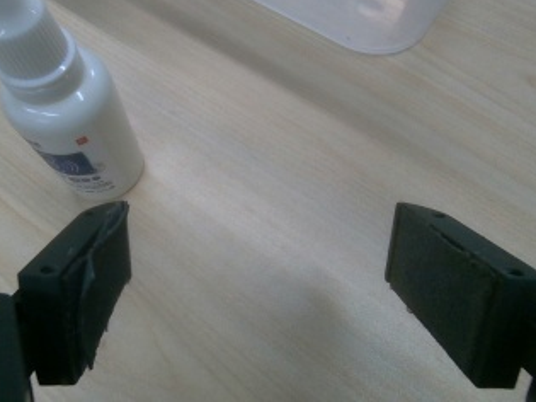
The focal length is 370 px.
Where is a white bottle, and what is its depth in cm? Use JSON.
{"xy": [63, 108], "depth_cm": 9.4}
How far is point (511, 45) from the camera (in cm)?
16.6
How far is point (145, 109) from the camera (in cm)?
15.3
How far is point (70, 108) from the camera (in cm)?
9.4
